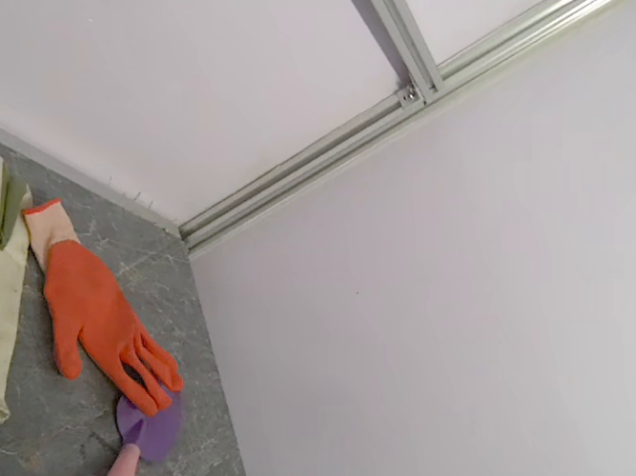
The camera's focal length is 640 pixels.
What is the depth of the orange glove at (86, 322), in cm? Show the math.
Actual size ≈ 18.3 cm
Opposite edges: (31, 247), (153, 414)
Size in the image = √((153 - 31)² + (414 - 247)²) = 207 px
Depth = focal length × actual size / size in the image = 640 × 18.3 / 207 = 56.6 cm
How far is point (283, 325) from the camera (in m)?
0.86
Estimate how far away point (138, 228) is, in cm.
78.9
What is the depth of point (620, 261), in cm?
73.5
